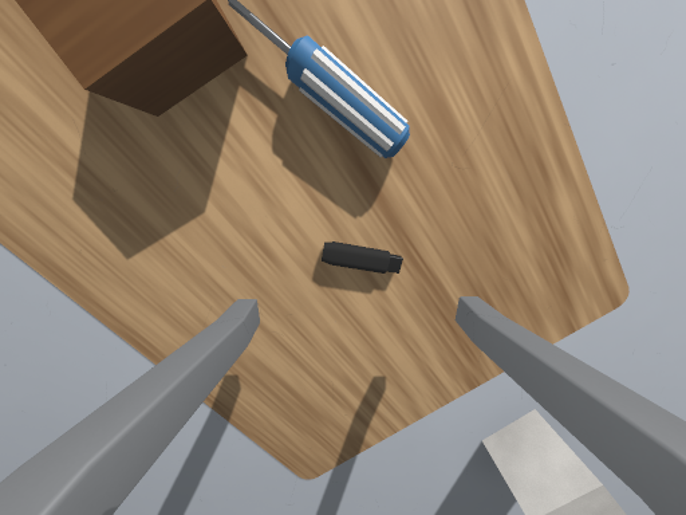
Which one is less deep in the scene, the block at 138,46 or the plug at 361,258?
the block
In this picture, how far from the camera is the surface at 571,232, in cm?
about 15.5cm
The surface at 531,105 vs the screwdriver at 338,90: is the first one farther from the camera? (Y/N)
Y
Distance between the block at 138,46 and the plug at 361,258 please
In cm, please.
about 12.6cm
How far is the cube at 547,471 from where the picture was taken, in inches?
about 6.8in
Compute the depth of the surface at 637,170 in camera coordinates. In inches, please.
about 5.7in
